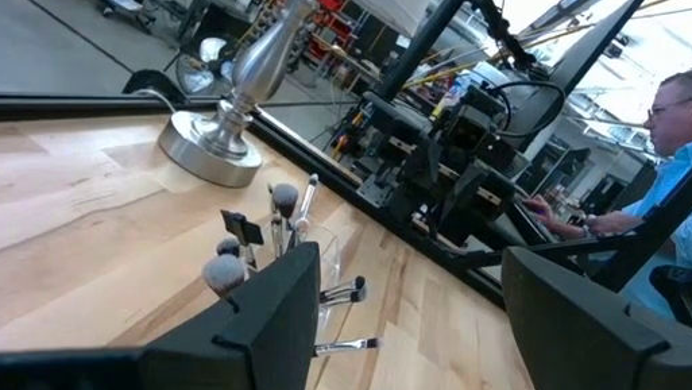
Input: the depth at the spot at column 207, row 18?
Output: 133.8 inches
Input: Say which is more distant from the camera: the spot at column 657, row 217 or the spot at column 73, row 195.
Output: The spot at column 657, row 217
Input: The spot at column 64, row 31 is further than the spot at column 565, row 359 by how much?
Output: 92.3 inches
Input: How far is the spot at column 657, row 217 located from the spot at column 2, row 332?
Output: 31.0 inches
